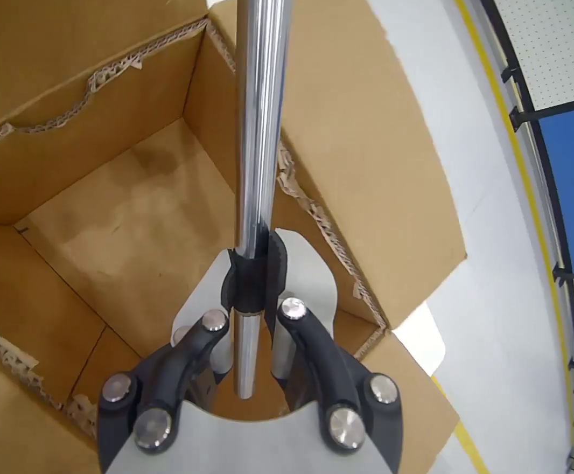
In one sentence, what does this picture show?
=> A robotic gripper holds a shiny metal rod above an open, empty-looking cardboard box with torn edges.
Which one is closer to the lens, the spot at pixel 494,3 or the point @ 262,89, in this image?
=> the point @ 262,89
Find the real distance, not the image one, between the spot at pixel 412,160 and the point @ 262,89. (in cm)
=> approximately 19.7 centimeters
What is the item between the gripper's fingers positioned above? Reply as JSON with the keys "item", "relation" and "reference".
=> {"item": "metal rod", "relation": "above", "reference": "open cardboard box"}
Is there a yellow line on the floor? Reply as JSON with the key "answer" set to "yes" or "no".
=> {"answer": "yes"}
